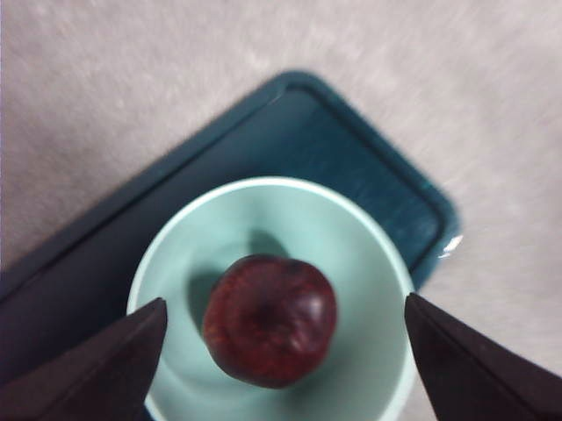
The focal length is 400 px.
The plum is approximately 62 mm in width.
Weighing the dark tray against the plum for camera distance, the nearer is the plum.
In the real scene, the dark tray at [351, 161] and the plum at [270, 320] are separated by 138 mm, point to point.
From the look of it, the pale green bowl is 208 mm from the camera.
